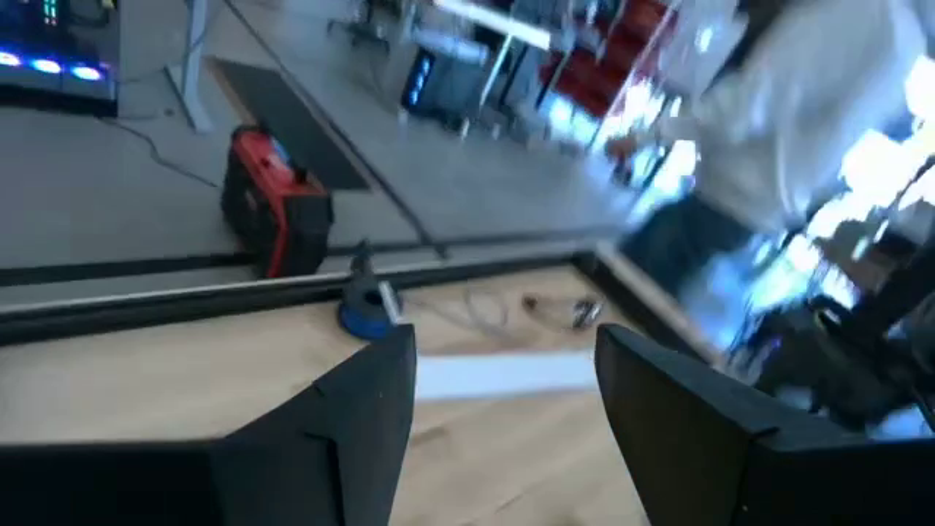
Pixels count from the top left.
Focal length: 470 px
Operator: how to center the jaws on the white strip at x=462, y=377? left or right, up or down, how much
[mm] Leave out the unit. Use signs: + is right and up.
Robot: -21, -248
Operator: How far should I advance the hand so its fingertips are level with the white strip at x=462, y=377? [mm] Leave out the unit.
Robot: 369
